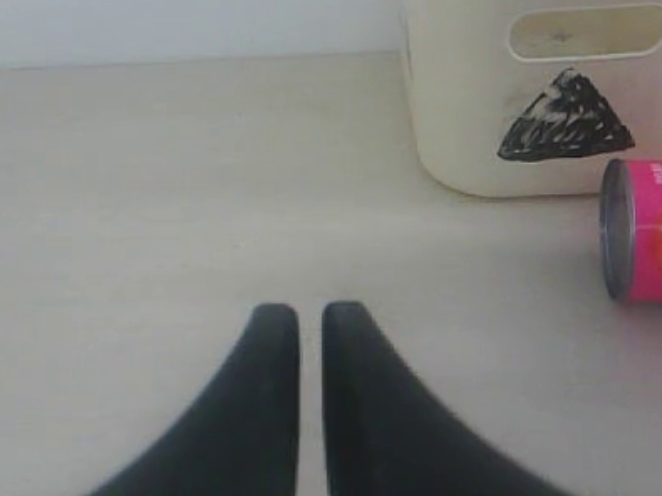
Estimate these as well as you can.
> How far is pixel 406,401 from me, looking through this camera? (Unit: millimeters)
Roughly 88mm.
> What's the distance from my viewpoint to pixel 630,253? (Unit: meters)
I'd say 0.375m.
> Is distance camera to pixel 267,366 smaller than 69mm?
No.
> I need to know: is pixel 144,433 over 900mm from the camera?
No.
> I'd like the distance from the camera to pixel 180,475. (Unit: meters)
Roughly 0.073m.
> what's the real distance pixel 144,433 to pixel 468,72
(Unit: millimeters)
That's roughly 242mm.
